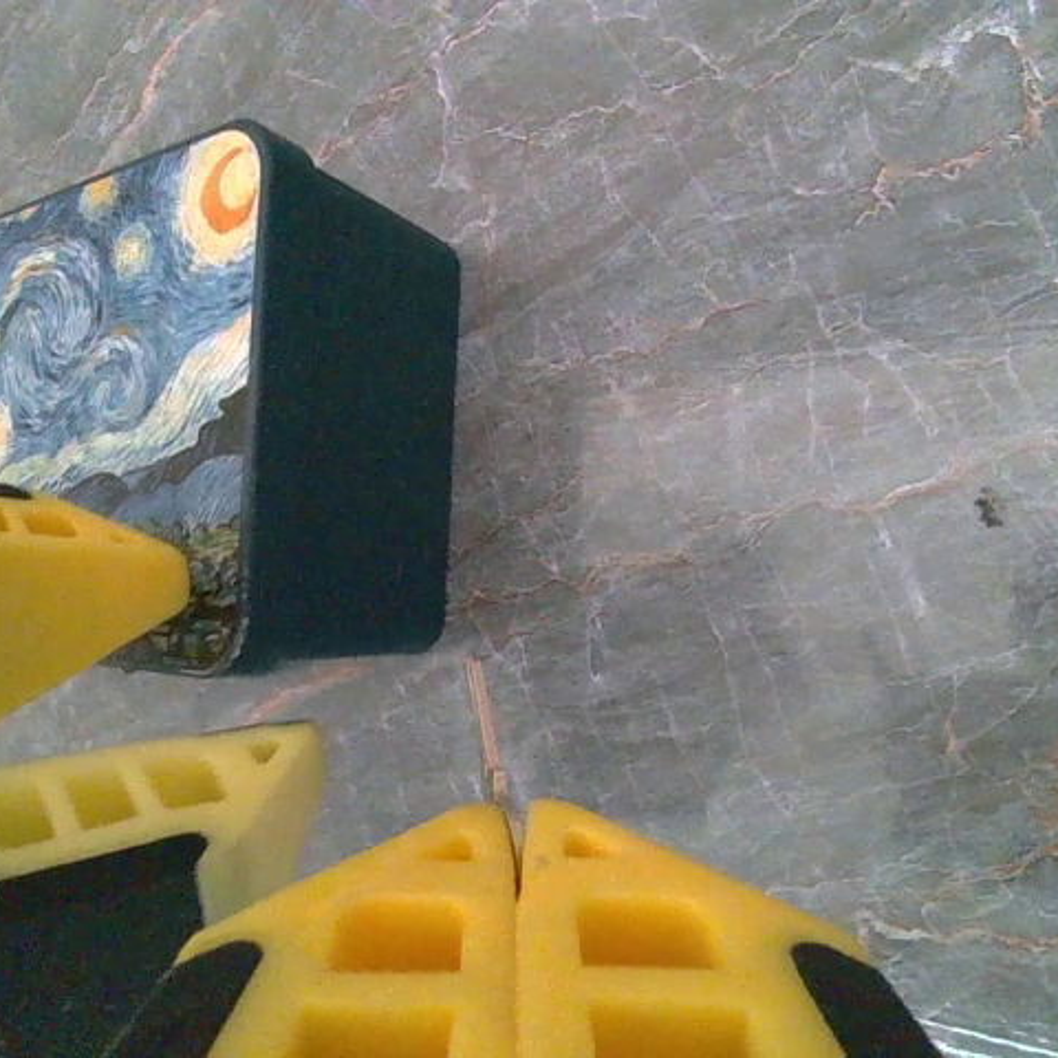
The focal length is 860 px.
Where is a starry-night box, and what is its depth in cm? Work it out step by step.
Pixel: (199, 342)
Edge pixels: (166, 670), (188, 141)
Apparent span = sqrt((188 - 166)^2 + (670 - 141)^2) = 529 px
Physical span: about 12.7 cm
Distance = focal length * physical span / apparent span = 860 * 12.7 / 529 = 20.6 cm
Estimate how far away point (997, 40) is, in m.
0.182
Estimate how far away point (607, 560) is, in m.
0.222
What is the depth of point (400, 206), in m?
0.271
